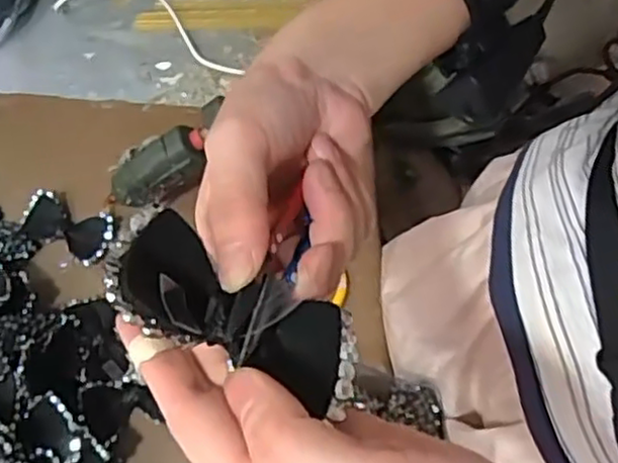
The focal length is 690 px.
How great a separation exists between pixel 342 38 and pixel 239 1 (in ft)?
1.828

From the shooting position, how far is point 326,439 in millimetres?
203

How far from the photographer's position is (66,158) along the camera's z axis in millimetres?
730

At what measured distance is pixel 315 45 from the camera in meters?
0.308

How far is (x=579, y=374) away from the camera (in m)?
0.371

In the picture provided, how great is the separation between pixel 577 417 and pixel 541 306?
0.054 metres

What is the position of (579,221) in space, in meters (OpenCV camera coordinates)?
(0.144, -0.008, 0.391)

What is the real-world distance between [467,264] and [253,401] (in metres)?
0.279

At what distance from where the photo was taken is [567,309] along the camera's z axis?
1.248 feet

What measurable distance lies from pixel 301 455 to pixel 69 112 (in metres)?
0.632

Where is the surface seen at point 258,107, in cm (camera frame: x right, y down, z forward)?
(-2.1, -5.0, 27.2)

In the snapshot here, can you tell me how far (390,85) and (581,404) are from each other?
182 mm

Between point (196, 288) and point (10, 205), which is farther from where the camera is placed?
point (10, 205)

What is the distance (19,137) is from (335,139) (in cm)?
53.9

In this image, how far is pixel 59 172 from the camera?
0.727 meters

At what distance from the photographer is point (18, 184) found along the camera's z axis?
0.712 m

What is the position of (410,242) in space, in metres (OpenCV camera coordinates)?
(0.077, 0.005, 0.559)

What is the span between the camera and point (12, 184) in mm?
711

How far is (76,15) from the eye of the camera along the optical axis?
799 mm
